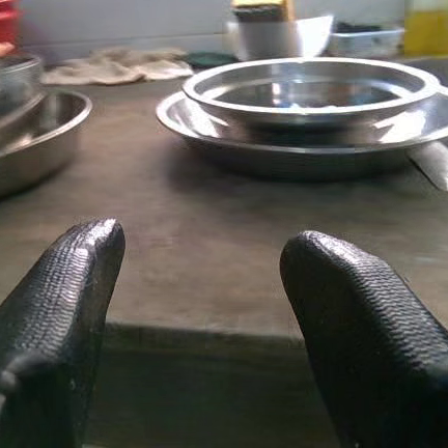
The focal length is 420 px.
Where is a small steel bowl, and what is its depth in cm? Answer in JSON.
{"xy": [330, 92], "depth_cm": 29.7}
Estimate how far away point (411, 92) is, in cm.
25.0
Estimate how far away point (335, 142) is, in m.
0.213
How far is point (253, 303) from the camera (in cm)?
14.8
